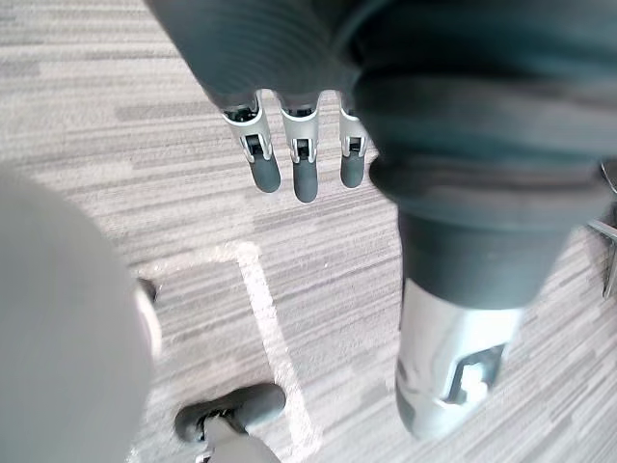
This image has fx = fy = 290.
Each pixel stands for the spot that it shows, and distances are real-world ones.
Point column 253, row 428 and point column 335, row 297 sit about 274 mm from each other.
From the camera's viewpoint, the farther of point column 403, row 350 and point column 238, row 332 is point column 238, row 332.
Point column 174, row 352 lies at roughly 478 mm from the camera.
